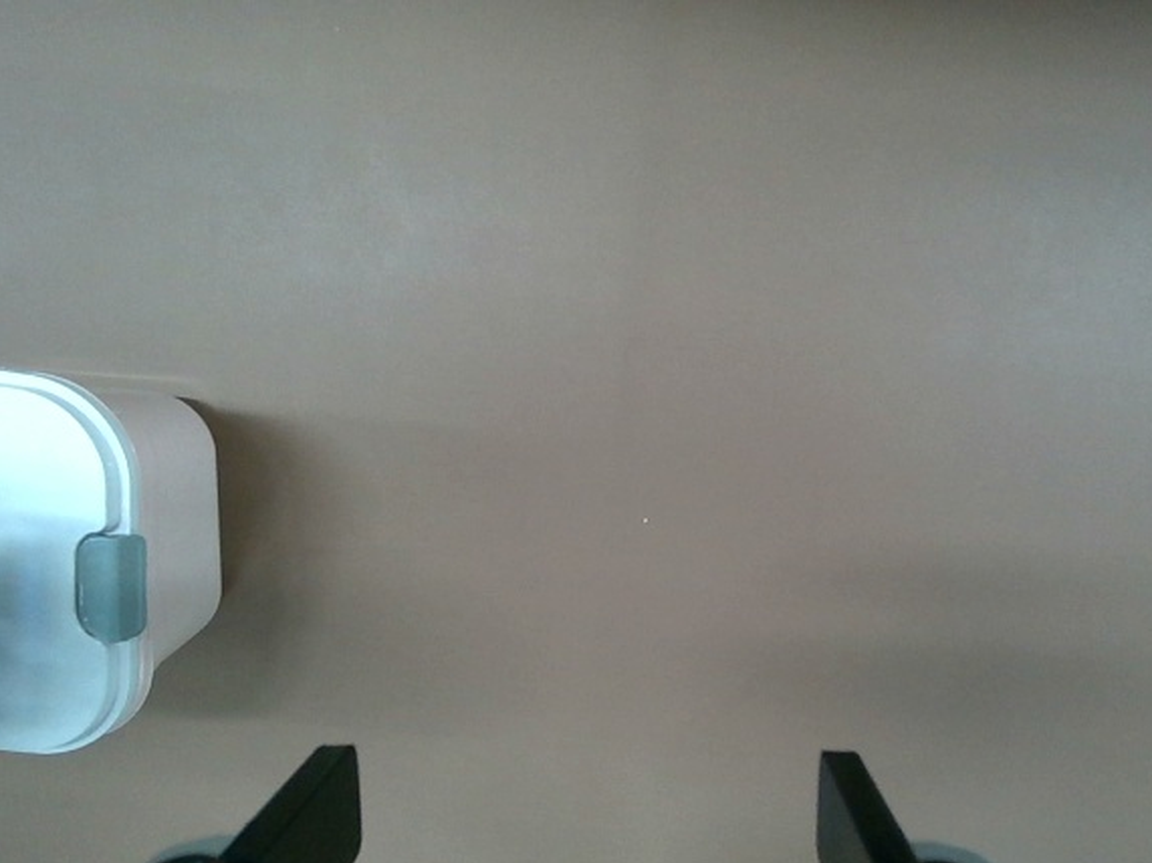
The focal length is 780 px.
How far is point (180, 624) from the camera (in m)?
0.55
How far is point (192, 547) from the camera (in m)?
0.56
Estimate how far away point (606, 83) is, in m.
0.56
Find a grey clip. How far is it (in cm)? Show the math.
Position in the image: (113, 585)
Opposite edges: (110, 533), (110, 644)
Apparent span = 644 - 533 = 111 px
Real span: about 6.8 cm
Distance = focal length * real span / apparent span = 780 * 6.8 / 111 = 47.8 cm
